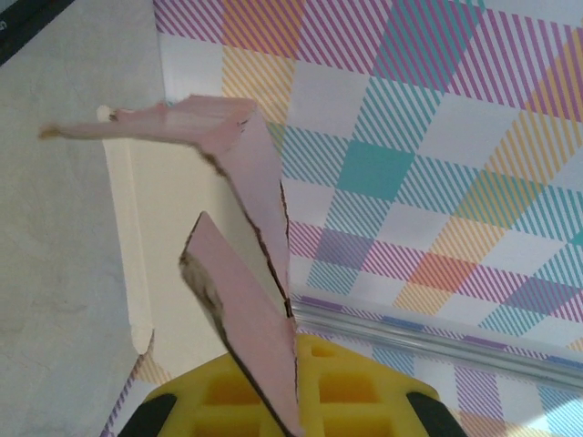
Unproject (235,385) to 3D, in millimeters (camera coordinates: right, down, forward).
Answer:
(-10, 33, 72)

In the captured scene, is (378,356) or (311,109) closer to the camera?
(311,109)

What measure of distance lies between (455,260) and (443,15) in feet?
1.265

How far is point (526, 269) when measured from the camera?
57.8cm

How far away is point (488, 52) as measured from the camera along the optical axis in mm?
369

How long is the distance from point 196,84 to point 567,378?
36.35 inches

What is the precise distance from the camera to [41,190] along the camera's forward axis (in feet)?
0.949

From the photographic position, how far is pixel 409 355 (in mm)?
764

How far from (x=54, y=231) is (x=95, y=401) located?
28.9 cm

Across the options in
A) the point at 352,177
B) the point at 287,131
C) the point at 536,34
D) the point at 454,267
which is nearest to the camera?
the point at 536,34

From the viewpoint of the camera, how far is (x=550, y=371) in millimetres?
751

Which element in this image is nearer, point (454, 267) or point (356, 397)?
point (356, 397)

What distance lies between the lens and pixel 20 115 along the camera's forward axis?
0.252m

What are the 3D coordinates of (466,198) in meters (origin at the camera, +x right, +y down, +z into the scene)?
(0.255, -0.031, 0.502)

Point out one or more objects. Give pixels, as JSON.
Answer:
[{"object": "box", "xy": [233, 150]}]

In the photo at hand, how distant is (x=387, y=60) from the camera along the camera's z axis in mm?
394

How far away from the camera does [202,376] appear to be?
0.069 metres

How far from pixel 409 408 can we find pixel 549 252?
2.031 ft
